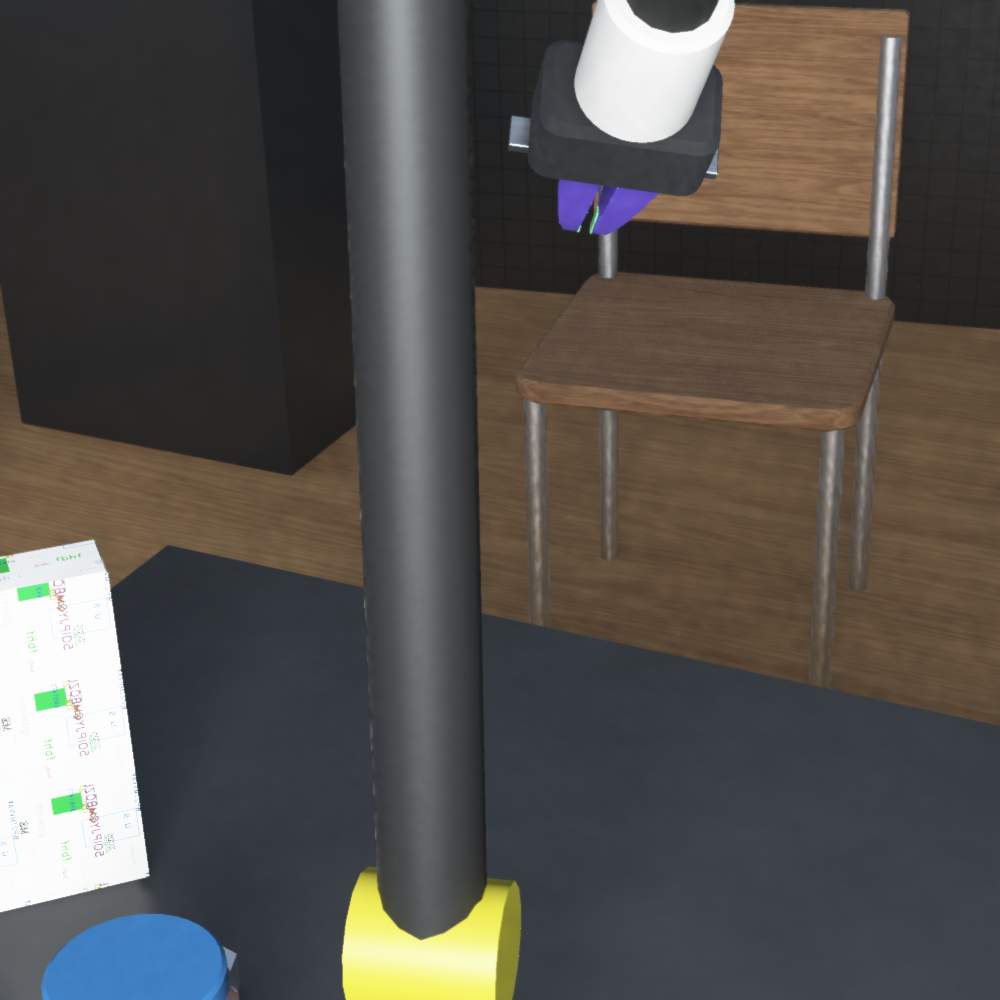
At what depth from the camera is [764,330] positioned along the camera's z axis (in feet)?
8.491

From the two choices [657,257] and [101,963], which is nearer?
[101,963]

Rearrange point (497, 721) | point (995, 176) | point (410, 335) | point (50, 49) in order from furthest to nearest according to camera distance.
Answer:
point (995, 176) → point (50, 49) → point (497, 721) → point (410, 335)

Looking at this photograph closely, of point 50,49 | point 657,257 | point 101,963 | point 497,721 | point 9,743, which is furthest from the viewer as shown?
point 657,257

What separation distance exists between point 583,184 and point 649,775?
37.6 centimetres

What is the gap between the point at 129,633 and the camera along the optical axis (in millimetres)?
1299

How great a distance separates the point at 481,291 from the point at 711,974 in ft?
10.282

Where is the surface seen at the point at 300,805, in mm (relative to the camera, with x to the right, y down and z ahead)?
(-115, 176, 1119)

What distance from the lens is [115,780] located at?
1.030 m

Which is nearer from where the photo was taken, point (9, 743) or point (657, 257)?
point (9, 743)

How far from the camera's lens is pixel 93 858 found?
3.432ft

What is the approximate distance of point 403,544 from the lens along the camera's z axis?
0.649 metres

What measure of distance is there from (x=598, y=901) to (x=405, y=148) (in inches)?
21.57

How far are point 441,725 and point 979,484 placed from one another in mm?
2635

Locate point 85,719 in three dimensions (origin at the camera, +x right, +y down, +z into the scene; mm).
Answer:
(-215, 114, 1009)

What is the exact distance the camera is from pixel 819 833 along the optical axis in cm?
108.2

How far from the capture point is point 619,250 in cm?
393.3

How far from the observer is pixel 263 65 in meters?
2.981

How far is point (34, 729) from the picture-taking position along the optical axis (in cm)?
100.1

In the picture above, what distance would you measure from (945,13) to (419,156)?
3.153m

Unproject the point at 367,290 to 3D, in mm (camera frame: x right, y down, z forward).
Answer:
(-42, -67, 621)

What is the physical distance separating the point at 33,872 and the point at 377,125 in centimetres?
58.0

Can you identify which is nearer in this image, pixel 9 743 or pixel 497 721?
pixel 9 743
